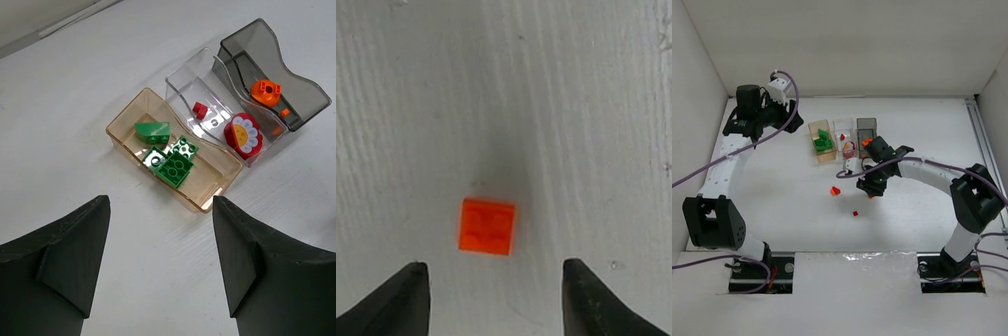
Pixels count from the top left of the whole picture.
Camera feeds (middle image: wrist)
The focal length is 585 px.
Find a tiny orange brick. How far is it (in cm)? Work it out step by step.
Position in the image: (486, 224)
Edges: (460, 223), (513, 229)
Size in pixels = sqrt((513 - 460)^2 + (229 - 223)^2) = 53 px
Real size ≈ 1.6 cm
Depth = focal length * real size / size in pixels = 585 * 1.6 / 53 = 17.7 cm
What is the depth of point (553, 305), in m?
0.189
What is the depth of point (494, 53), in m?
0.158
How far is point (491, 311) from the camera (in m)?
0.191
